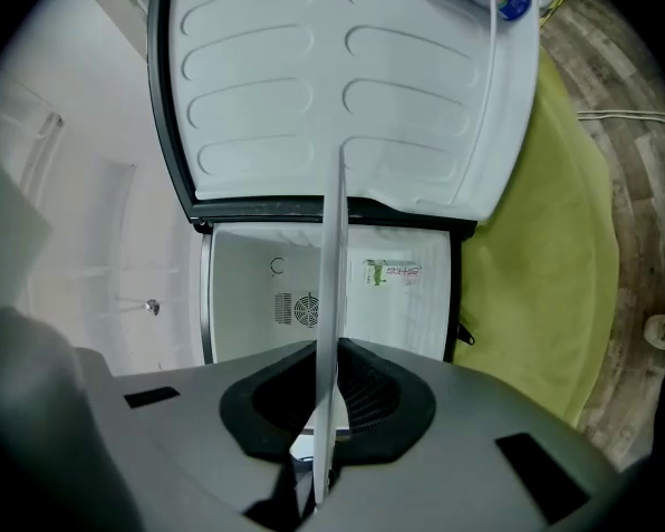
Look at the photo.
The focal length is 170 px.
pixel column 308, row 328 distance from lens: 45.8 centimeters
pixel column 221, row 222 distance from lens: 24.6 centimeters
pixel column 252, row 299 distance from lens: 39.7 centimeters
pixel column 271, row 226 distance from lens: 25.5 centimeters
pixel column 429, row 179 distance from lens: 17.9 centimeters
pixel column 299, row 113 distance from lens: 13.2 centimeters
